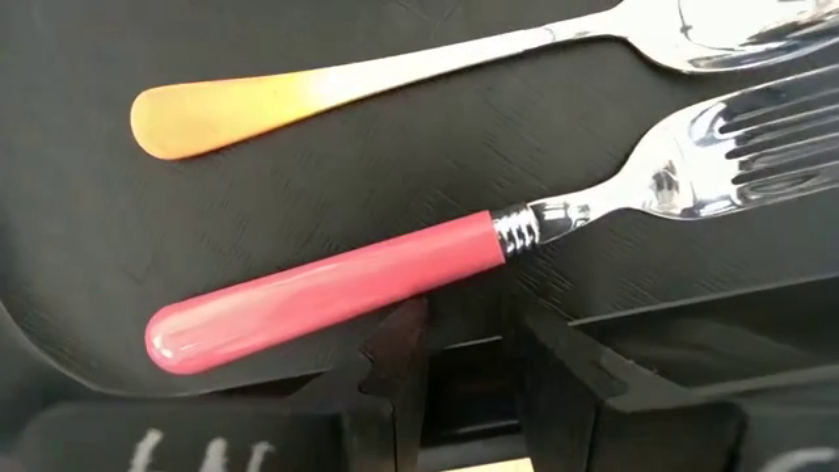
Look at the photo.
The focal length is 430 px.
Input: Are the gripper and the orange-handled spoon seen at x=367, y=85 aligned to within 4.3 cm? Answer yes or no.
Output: No.
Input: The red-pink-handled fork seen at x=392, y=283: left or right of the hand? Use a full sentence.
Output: The lateral correction needed for the red-pink-handled fork seen at x=392, y=283 is to the left.
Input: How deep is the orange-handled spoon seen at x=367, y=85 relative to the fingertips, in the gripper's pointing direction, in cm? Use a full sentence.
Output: Ignoring sideways offset, the orange-handled spoon seen at x=367, y=85 is ahead of the fingertips along the tool axis by 1 cm.
